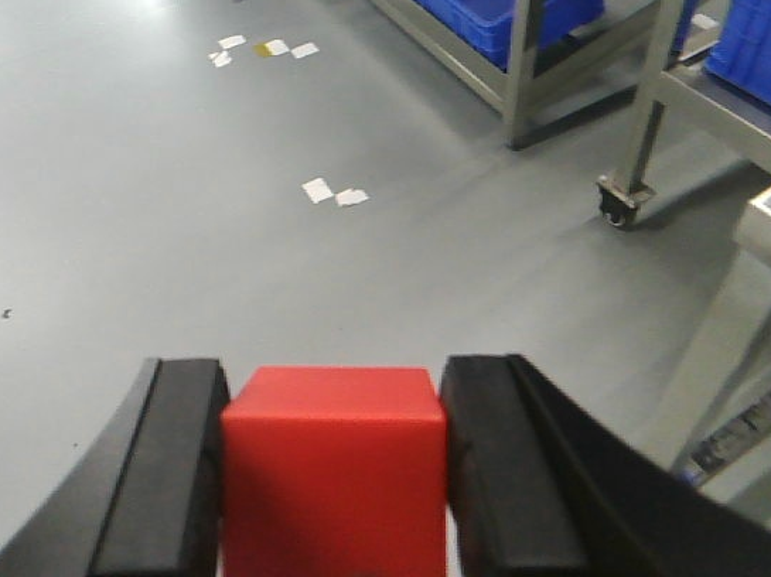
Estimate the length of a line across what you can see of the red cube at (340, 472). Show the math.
Physical size ≈ 3.3 cm
Edges: (225, 472), (444, 472)
Size in pixels = 444 - 225 = 219 px
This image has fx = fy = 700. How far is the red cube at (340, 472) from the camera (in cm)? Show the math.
Depth = focal length · physical size / size in pixels = 700 · 3.3 / 219 = 10.5 cm
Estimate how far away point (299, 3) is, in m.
1.958
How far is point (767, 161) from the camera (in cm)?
99.2
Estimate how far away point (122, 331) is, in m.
1.318
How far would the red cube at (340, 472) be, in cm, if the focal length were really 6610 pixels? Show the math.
Depth = focal length · physical size / size in pixels = 6610 · 3.3 / 219 = 99.6 cm
